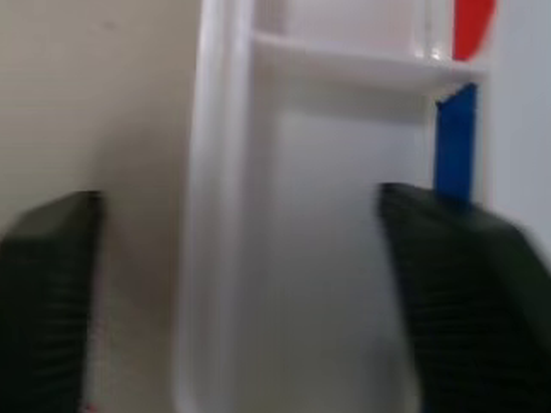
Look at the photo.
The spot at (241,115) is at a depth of 3.9 inches.
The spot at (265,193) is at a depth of 4.0 inches.
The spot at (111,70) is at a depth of 3.9 inches.
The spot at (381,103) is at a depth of 4.2 inches.
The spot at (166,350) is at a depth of 3.6 inches.
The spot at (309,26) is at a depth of 4.1 inches.
